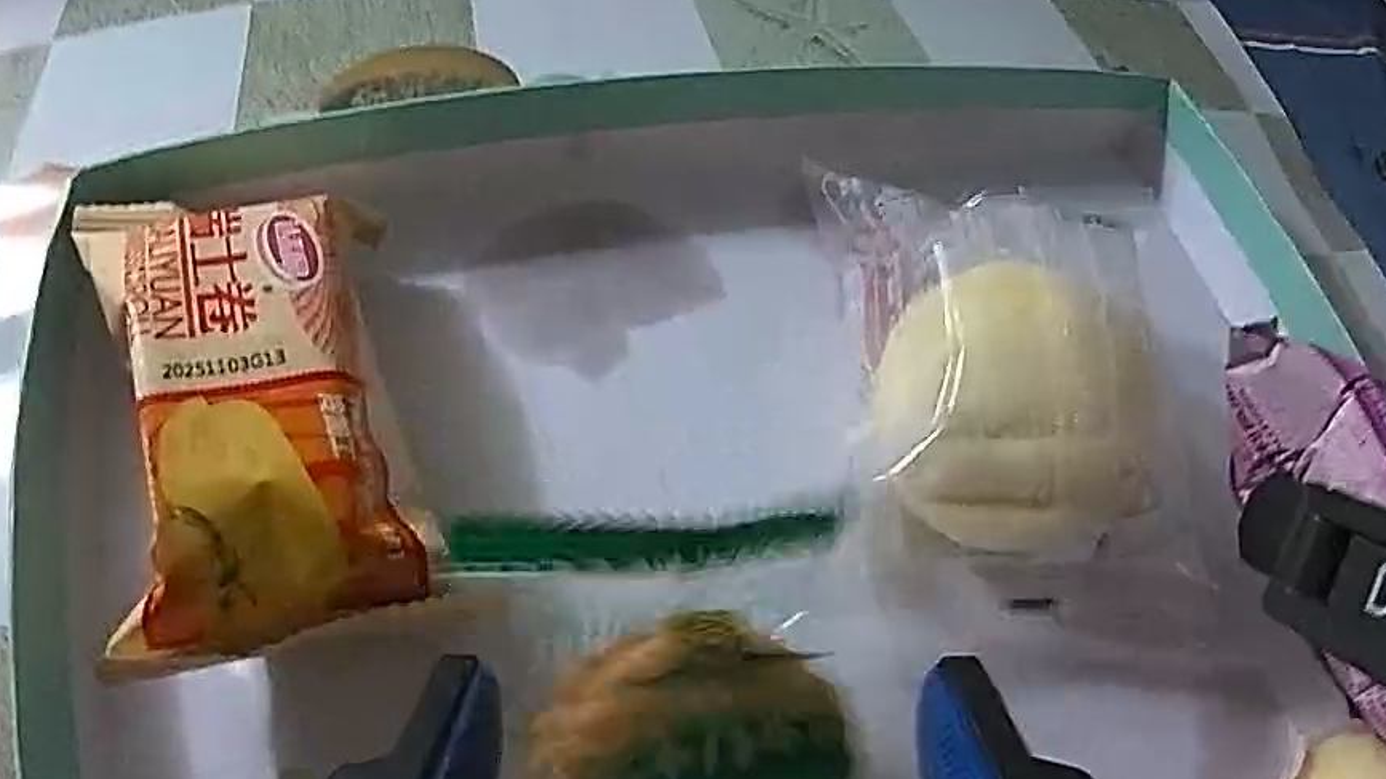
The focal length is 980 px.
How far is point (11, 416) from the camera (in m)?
0.180
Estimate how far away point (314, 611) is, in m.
0.143
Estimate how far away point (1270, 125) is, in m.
0.307
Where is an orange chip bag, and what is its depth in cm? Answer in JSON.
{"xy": [267, 431], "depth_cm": 14.6}
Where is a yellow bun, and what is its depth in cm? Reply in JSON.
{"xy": [1012, 394], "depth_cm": 17.4}
